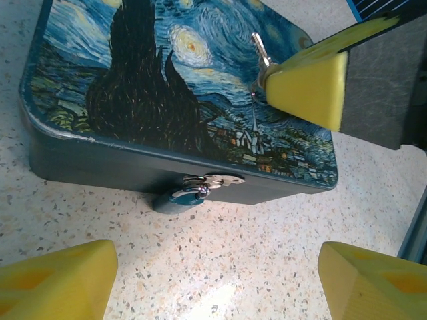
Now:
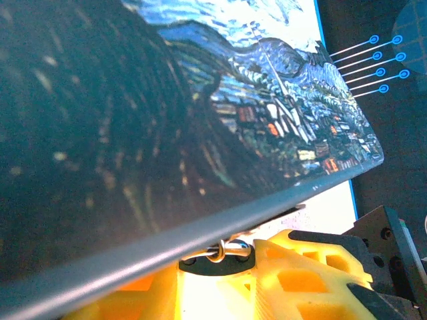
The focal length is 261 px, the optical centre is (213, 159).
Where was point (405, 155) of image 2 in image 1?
out of view
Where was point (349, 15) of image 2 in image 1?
out of view
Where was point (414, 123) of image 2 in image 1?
out of view
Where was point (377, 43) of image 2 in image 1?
out of view
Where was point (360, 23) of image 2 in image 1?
out of view
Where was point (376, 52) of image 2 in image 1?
out of view
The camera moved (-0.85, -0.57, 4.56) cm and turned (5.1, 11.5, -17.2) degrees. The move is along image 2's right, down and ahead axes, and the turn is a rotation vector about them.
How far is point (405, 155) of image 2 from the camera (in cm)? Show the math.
Same point in image 1: out of view, so can't triangulate
Estimated depth ≈ 54.3 cm
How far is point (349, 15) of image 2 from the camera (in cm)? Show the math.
Same point in image 1: out of view, so can't triangulate
Estimated depth ≈ 58.8 cm
